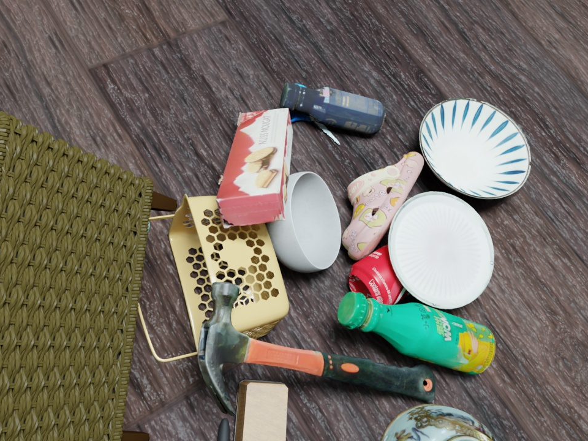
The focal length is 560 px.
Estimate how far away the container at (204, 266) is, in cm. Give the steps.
Endpoints: (205, 196), (255, 338)
Physical size ≈ 18.6 cm
Size in the image = √((255 - 205)² + (338 - 196)²) = 151 px
Depth = focal length × physical size / size in the image = 560 × 18.6 / 151 = 69.0 cm
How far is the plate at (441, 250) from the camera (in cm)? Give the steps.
Endpoints: (441, 191), (441, 309)
Physical size ≈ 15.6 cm
Size in the image = 309 - 191 = 118 px
Depth = focal length × physical size / size in the image = 560 × 15.6 / 118 = 74.0 cm
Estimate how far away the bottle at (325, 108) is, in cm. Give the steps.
Endpoints: (281, 93), (383, 121)
Physical size ≈ 16.3 cm
Size in the image = √((383 - 281)² + (121 - 93)²) = 106 px
Depth = focal length × physical size / size in the image = 560 × 16.3 / 106 = 86.1 cm
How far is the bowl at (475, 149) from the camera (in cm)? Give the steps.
Endpoints: (420, 147), (529, 147)
Physical size ≈ 16.9 cm
Size in the image = 529 - 420 = 109 px
Depth = focal length × physical size / size in the image = 560 × 16.9 / 109 = 86.8 cm
